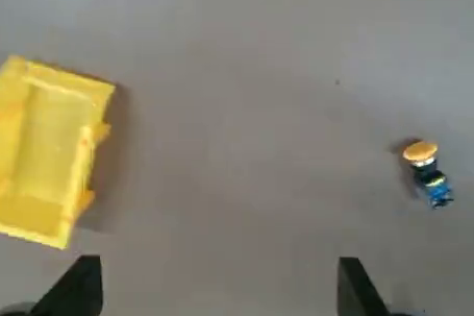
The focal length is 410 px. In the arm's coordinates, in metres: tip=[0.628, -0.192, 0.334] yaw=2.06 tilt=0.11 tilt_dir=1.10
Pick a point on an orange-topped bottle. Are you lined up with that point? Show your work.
Orange-topped bottle: at (423, 172)
Where the gripper would land: (223, 115)
Gap right in the picture: about 0.238 m
Gap up in the picture: about -0.069 m
Picture right, in the arm's axes = (cos(yaw), sin(yaw)) = (cos(2.06), sin(2.06)) = (-0.470, 0.883)
Picture up, in the arm's axes = (-sin(yaw), cos(yaw)) = (-0.883, -0.470)
Move = gap right * picture right + gap up * picture up = 0.238 * (-0.470, 0.883) + (-0.069) * (-0.883, -0.470) = (-0.051, 0.243) m
Goal = tip + move = (0.628, -0.192) + (-0.051, 0.243) = (0.577, 0.051) m
Distance to move = sqrt((-0.051)^2 + 0.243^2) = 0.248 m
Lined up (within 0.02 m)? 0.248 >= 0.02, so no
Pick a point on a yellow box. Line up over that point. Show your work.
Yellow box: at (32, 152)
Where the gripper would land: (223, 115)
Gap right in the picture: about -0.228 m
Gap up in the picture: about -0.041 m
Picture right, in the arm's axes = (cos(yaw), sin(yaw)) = (cos(2.06), sin(2.06)) = (-0.470, 0.883)
Picture up, in the arm's axes = (-sin(yaw), cos(yaw)) = (-0.883, -0.470)
Move = gap right * picture right + gap up * picture up = -0.228 * (-0.470, 0.883) + (-0.041) * (-0.883, -0.470) = (0.143, -0.182) m
Goal = tip + move = (0.628, -0.192) + (0.143, -0.182) = (0.771, -0.374) m
Distance to move = sqrt(0.143^2 + (-0.182)^2) = 0.231 m
Lined up to begin with (within 0.02 m)? 0.231 >= 0.02, so no
